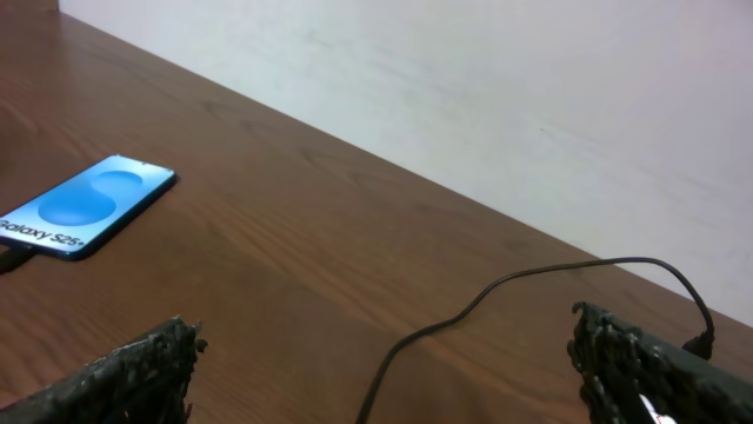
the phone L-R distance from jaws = 10 inches left
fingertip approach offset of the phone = 8 inches
